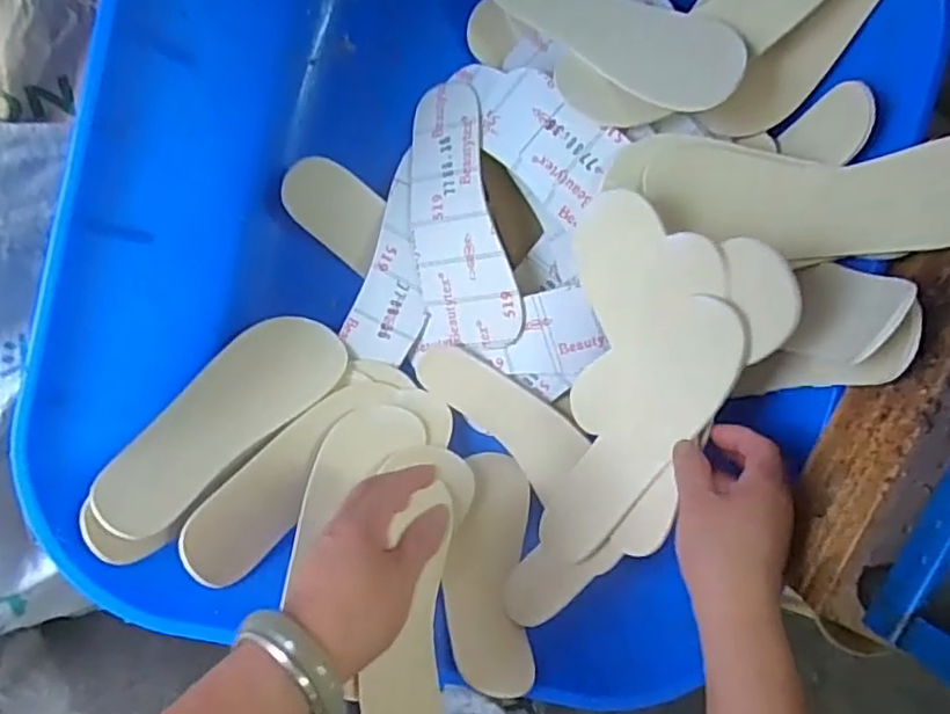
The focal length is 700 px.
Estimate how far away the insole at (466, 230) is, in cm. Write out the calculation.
Opposite edges: (452, 80), (479, 347)
True size ≈ 21.6 cm
Size in pixels = sqrt((479 - 452)^2 + (347 - 80)^2) = 268 px
Distance from the camera = focal length * true size / size in pixels = 700 * 21.6 / 268 = 56.4 cm
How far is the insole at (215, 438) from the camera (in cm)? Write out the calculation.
Opposite edges: (98, 522), (328, 327)
True size ≈ 22.3 cm
Size in pixels = sqrt((328 - 98)^2 + (522 - 327)^2) = 302 px
Distance from the camera = focal length * true size / size in pixels = 700 * 22.3 / 302 = 51.7 cm
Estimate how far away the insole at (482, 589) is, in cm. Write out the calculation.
Opposite edges: (484, 453), (490, 696)
True size ≈ 18.7 cm
Size in pixels = sqrt((490 - 484)^2 + (696 - 453)^2) = 243 px
Distance from the camera = focal length * true size / size in pixels = 700 * 18.7 / 243 = 53.9 cm
